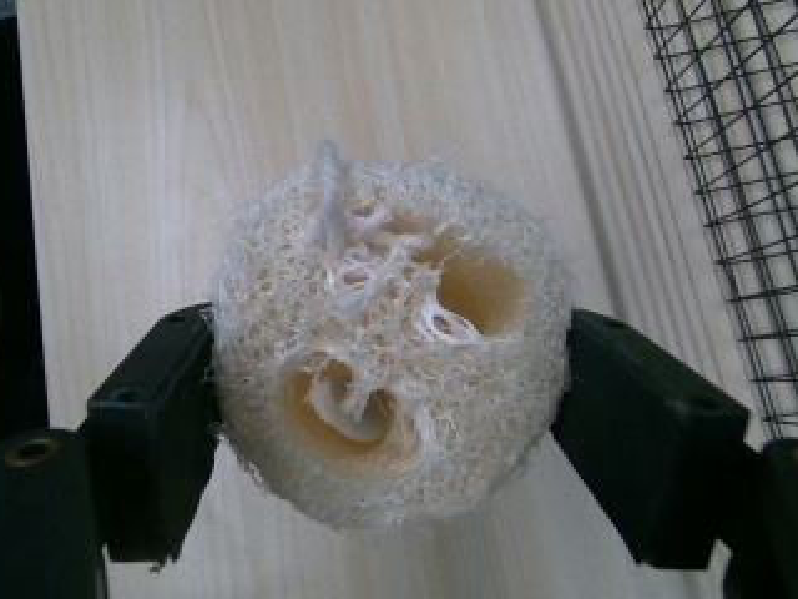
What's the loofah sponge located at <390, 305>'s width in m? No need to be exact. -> 0.05 metres.
